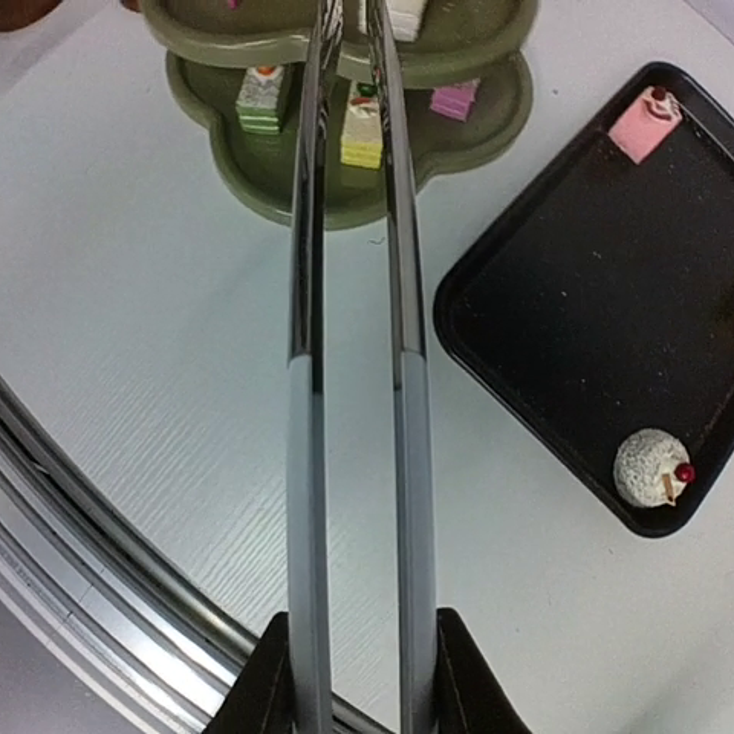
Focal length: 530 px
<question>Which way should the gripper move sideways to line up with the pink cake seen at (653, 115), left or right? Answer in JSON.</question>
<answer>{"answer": "right"}</answer>
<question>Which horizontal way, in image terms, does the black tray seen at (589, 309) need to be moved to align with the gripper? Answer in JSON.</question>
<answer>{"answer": "left"}</answer>
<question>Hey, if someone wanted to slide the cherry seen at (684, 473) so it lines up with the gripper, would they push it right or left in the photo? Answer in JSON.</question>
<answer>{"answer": "left"}</answer>
